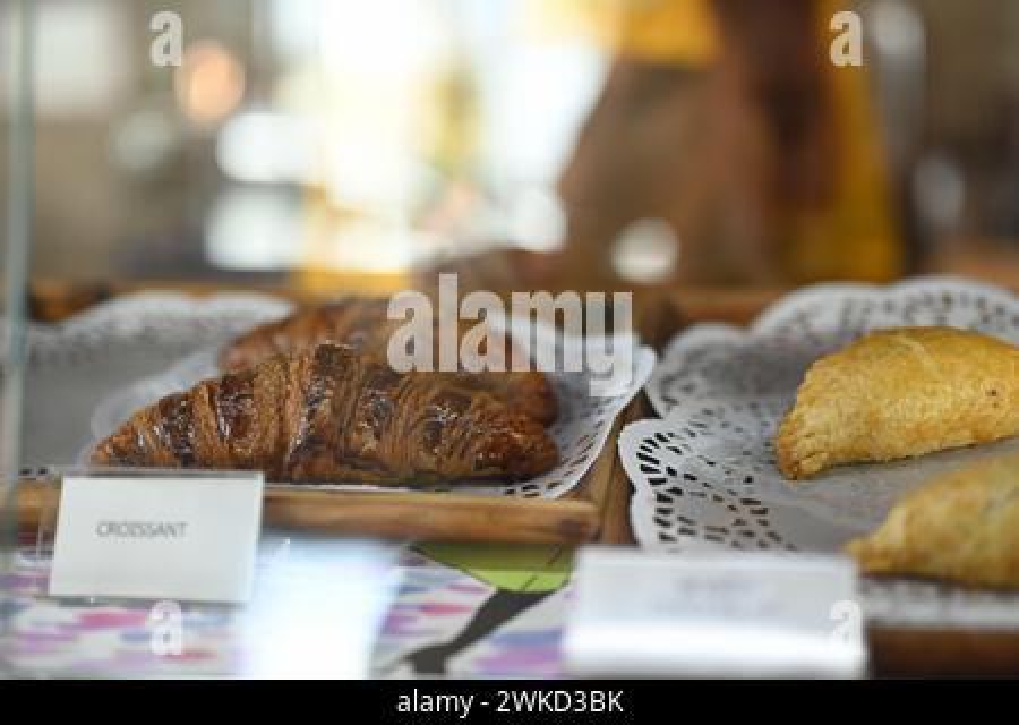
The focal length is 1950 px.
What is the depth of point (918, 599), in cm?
57.1
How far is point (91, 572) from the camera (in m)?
0.598
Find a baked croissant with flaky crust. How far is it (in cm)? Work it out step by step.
Pixel: (334, 427)
Edge pixels: (121, 427), (551, 440)
Span in the image = √((551 - 121)² + (440 - 427)²) = 430 px
Physical span ≈ 14.9 cm
Depth = focal length · physical span / span in the image = 1950 · 14.9 / 430 = 67.6 cm
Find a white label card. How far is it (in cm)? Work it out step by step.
Pixel: (714, 615)
Edge pixels: (571, 612), (861, 619)
Span in the image = √((861 - 571)² + (619 - 612)²) = 290 px
Physical span ≈ 8.0 cm
Depth = focal length · physical span / span in the image = 1950 · 8.0 / 290 = 53.8 cm
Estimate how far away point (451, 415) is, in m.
0.690
